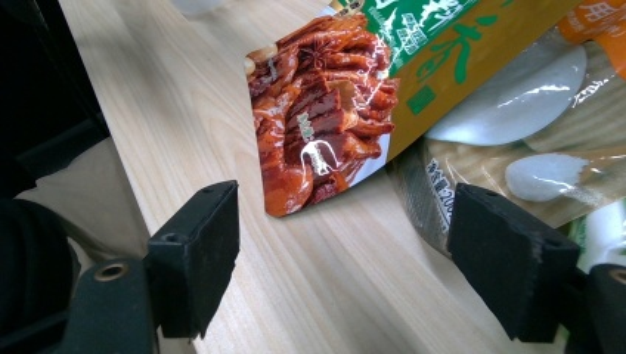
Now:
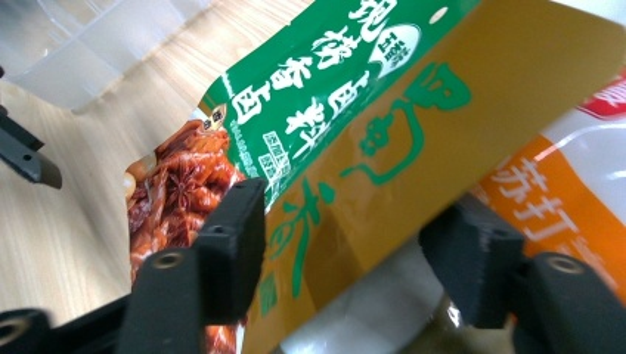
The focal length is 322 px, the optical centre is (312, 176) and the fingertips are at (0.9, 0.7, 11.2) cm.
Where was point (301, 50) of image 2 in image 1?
out of view
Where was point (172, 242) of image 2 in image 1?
[306, 91]
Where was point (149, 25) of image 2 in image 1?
out of view
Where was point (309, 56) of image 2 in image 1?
out of view
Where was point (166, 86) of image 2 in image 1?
[279, 6]
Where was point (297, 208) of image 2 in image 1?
[450, 42]
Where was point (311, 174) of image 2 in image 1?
[461, 22]
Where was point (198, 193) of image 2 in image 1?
[335, 57]
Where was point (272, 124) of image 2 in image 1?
[409, 8]
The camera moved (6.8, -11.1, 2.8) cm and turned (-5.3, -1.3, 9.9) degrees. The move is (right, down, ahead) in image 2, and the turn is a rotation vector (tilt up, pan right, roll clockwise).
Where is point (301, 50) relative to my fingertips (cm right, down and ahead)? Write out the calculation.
Same point in image 1: out of view, so can't triangulate
Depth by eye ≈ 17.1 cm
Right of the camera = (x − centre x) × depth / focal length = (301 − 312) × 17.1 / 322 = -0.6 cm
Down from the camera = (y − centre y) × depth / focal length = (50 − 176) × 17.1 / 322 = -6.7 cm
From the fingertips = (right, down, depth) − fingertips = (-0.6, -6.7, 17.1) − (0.9, 0.7, 11.2) = (-1.5, -7.4, 5.9) cm
Between the fingers? no
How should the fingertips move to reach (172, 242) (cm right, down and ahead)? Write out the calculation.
Same point in image 1: (306, 91)
Lens distortion: small
With the camera's turn undone = (306, 91) rotated by (5.3, 1.3, -9.9) degrees = (296, 60)
Disparity in y = 60 − 242 = -182 px
Pixels from centre = 60 − 176 = -116 px
Depth = (focal length × move down − pixels from centre × move ahead) / disparity = (322 × (-11.1) − (-116) × 2.8) / (-182) = (-3574.2 − (-324.8)) / (-182) = -3249.4 / (-182) = 17.9 cm
Right of the camera = (x − centre x) × depth / focal length = (172 − 312) × 17.9 / 322 = -7.8 cm
Down from the camera = (y − centre y) × depth / focal length = (242 − 176) × 17.9 / 322 = 3.7 cm
From the fingertips = (right, down, depth) − fingertips = (-7.8, 3.7, 17.9) − (0.9, 0.7, 11.2) = (-8.7, 3.0, 6.7) cm
Between the fingers? no
